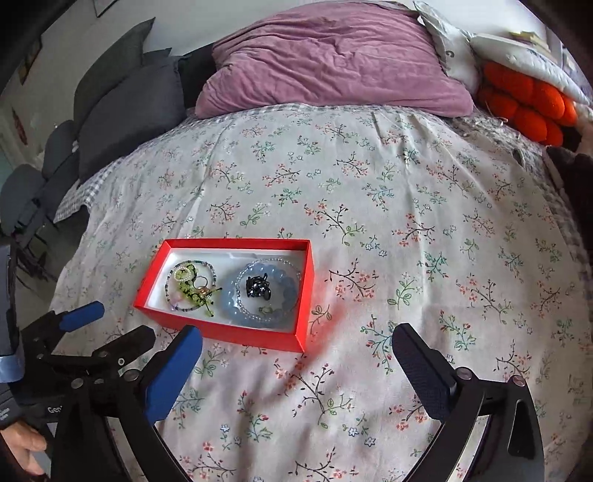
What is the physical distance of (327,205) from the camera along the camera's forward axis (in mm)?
296

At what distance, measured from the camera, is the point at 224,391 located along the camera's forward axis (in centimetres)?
19.3

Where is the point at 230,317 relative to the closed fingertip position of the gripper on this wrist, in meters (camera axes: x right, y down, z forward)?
(-0.061, 0.014, 0.066)

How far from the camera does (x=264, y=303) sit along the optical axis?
19.9 cm

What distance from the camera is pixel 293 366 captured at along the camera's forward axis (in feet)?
0.65

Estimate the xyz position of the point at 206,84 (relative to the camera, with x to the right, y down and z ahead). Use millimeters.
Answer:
(-276, -538, 500)

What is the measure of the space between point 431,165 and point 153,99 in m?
0.90

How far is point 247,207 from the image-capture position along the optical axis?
320 mm

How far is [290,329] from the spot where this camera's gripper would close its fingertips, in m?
0.05

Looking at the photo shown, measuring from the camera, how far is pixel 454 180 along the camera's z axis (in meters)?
0.28

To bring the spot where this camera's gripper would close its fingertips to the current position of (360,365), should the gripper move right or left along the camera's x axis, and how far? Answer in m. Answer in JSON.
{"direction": "right", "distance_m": 0.055}

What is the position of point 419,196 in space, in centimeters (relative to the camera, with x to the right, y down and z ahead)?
(17.2, -9.1, 28.0)

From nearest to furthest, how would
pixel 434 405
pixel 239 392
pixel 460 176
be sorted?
pixel 434 405
pixel 239 392
pixel 460 176

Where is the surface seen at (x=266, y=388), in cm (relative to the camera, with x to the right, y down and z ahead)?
(-2.9, 11.8, 18.8)

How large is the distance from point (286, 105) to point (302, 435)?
2.020 feet

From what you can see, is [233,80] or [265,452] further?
[233,80]

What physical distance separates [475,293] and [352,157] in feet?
0.89

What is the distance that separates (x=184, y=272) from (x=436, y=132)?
0.48 m

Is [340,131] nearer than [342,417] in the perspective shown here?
No

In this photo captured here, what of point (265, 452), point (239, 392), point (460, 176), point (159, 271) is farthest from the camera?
point (460, 176)

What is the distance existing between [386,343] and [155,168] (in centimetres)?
56.5

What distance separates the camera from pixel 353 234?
0.27m

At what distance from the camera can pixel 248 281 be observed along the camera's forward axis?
0.666ft

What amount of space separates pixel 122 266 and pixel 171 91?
2.356 feet

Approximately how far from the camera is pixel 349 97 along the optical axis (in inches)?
18.04

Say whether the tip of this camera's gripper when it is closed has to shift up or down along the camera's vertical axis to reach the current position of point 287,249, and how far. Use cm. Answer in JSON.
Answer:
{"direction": "up", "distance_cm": 4.8}

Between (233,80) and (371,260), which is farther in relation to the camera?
(233,80)
